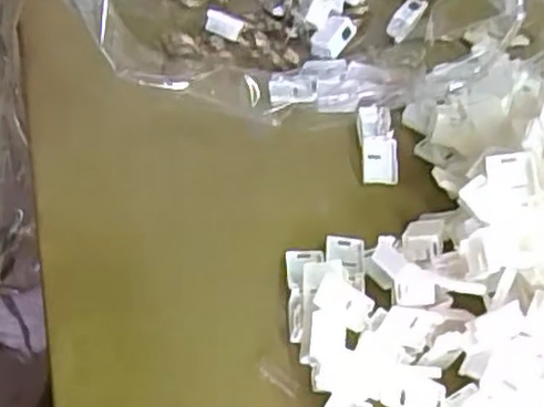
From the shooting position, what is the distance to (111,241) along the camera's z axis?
1.281 feet

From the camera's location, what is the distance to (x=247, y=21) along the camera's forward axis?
1.722 ft

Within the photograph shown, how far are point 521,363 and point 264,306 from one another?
11.6 centimetres

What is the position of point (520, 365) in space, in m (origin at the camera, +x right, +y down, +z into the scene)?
(0.102, 0.070, 0.339)

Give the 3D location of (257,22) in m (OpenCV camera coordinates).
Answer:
(-0.013, -0.122, 0.527)

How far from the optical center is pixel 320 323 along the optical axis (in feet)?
1.172

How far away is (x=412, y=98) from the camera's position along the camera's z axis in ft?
1.567

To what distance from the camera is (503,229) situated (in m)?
0.346

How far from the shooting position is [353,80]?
49.1 centimetres

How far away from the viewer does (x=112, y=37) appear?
0.421 metres

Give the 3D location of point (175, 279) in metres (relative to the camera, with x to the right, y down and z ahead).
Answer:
(-0.050, 0.039, 0.378)

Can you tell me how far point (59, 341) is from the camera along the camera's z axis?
0.337 m

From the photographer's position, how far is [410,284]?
369mm
